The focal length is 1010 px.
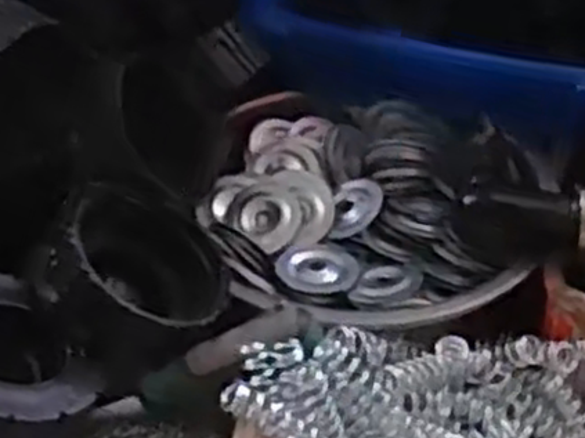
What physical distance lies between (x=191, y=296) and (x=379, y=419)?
0.09 metres

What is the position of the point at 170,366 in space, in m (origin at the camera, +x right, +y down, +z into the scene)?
(-0.045, 0.055, 0.382)

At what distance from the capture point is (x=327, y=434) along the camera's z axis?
369 mm

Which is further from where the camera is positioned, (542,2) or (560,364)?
(542,2)

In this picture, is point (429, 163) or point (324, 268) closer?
point (324, 268)

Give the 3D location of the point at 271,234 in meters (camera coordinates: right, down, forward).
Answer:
(-0.009, 0.007, 0.469)

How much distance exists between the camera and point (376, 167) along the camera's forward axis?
50.4 centimetres

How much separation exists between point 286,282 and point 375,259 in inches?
1.70

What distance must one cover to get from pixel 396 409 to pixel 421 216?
11.3 cm

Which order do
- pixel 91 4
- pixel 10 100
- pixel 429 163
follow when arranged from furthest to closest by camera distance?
pixel 429 163 > pixel 91 4 > pixel 10 100

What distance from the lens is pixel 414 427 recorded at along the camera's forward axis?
0.38 m

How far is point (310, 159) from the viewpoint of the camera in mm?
494

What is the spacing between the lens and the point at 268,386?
357 millimetres

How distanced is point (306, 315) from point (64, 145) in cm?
11.7

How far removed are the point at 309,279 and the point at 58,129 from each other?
0.12 metres

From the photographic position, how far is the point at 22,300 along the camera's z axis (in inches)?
15.15

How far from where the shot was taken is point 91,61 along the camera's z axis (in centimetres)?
40.2

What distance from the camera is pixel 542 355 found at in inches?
15.92

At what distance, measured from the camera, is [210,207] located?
0.48 m

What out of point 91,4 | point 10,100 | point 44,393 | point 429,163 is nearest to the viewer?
point 44,393

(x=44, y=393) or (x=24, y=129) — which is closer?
(x=44, y=393)

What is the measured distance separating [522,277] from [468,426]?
69 mm

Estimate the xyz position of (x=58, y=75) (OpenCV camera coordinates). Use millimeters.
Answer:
(-89, -55, 396)
